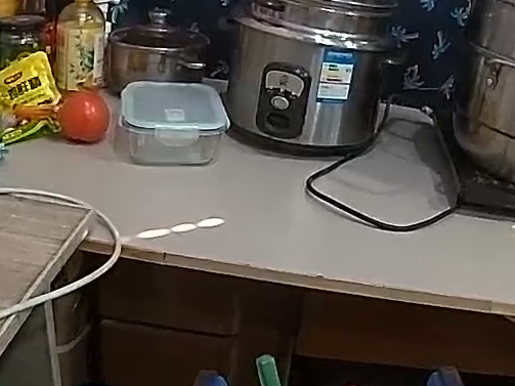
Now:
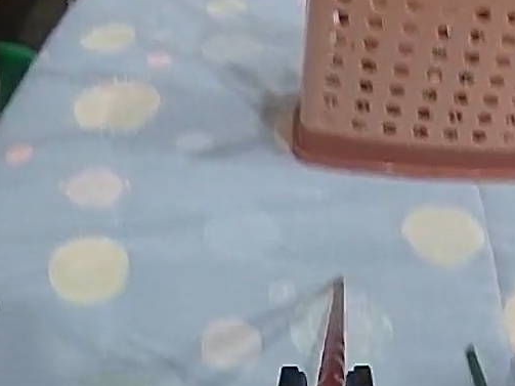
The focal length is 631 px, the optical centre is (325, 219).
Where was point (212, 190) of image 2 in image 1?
out of view
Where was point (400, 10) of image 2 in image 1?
out of view
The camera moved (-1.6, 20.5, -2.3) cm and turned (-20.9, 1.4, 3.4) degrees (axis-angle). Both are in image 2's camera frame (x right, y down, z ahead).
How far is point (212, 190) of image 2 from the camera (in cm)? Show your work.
Match in image 1: out of view, so can't triangulate
Depth ≈ 37.2 cm
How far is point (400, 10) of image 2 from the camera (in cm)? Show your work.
Match in image 1: out of view, so can't triangulate
Depth ≈ 31.9 cm
